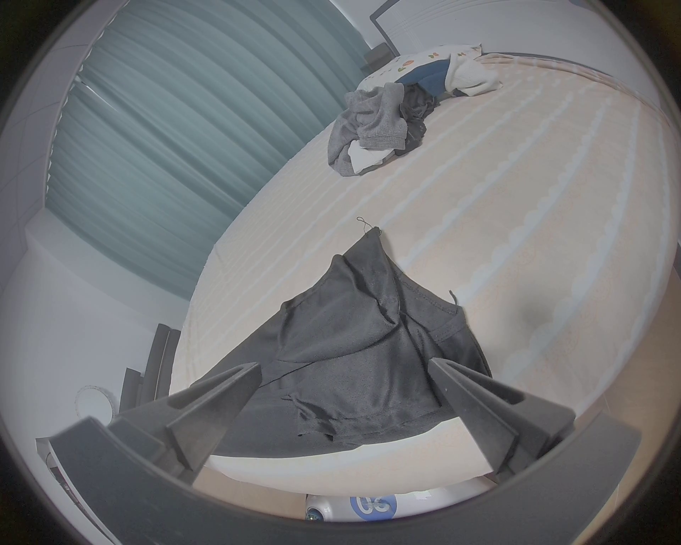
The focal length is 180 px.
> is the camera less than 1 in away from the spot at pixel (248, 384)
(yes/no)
No.
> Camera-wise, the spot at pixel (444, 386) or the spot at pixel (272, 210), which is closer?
The spot at pixel (444, 386).
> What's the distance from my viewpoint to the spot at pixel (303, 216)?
17.4 in.
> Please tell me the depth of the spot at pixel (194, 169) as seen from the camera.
45.0 in.
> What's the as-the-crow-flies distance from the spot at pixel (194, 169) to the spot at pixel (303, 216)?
59.0 in.
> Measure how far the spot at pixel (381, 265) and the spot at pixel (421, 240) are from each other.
2.3 in.
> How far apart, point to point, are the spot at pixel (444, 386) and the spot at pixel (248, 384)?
3.7 in.
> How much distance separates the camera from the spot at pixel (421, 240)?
8.1 in.
